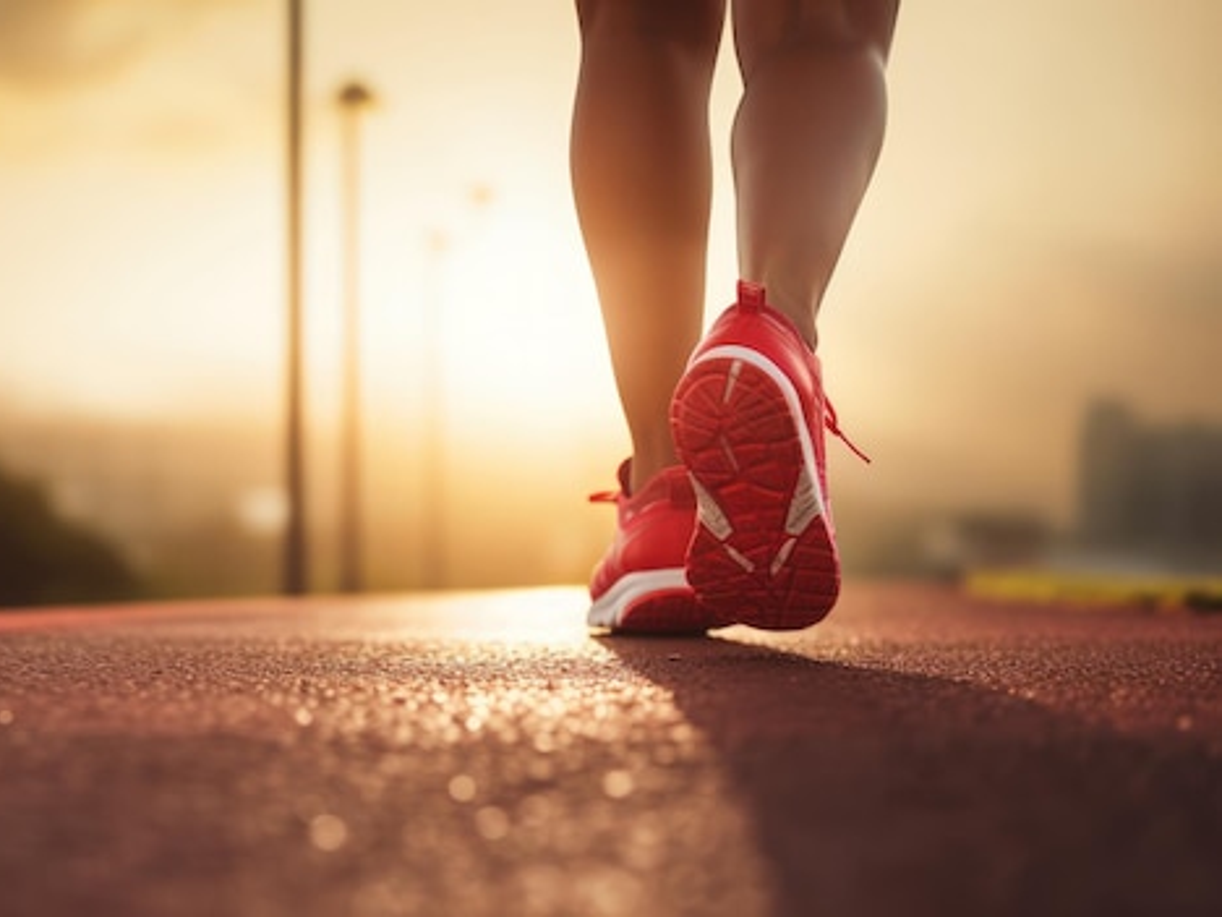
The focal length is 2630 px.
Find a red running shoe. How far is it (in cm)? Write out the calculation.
Location: (758, 468)
Edge pixels: (742, 280), (771, 628)
Size in the image = sqrt((771 - 742)**2 + (628 - 280)**2) = 349 px
Physical size ~ 22.0 cm
Depth = focal length * physical size / size in the image = 2630 * 22.0 / 349 = 165.8 cm
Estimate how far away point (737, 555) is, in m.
1.674
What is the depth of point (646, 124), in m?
1.989
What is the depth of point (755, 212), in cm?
177.1
